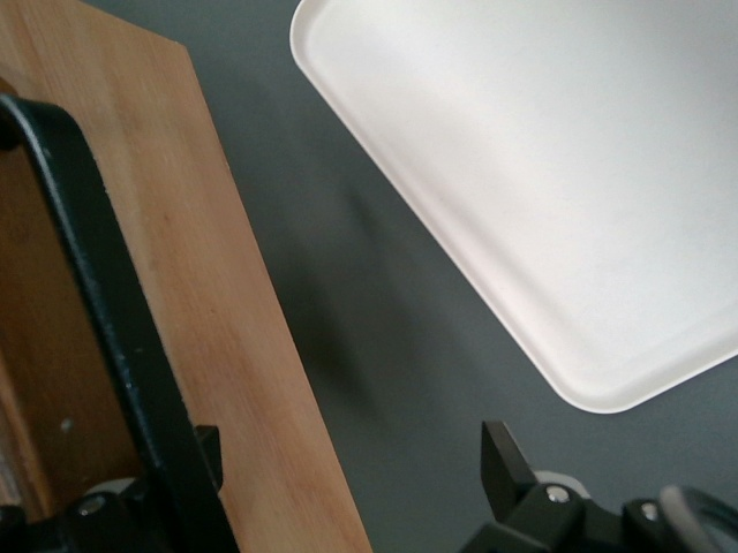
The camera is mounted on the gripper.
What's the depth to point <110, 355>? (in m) 0.100 m.
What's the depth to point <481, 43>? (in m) 0.312 m.
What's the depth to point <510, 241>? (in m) 0.327 m.
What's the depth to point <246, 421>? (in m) 0.169 m.
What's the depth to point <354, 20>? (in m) 0.346 m.
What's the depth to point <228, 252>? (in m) 0.196 m.
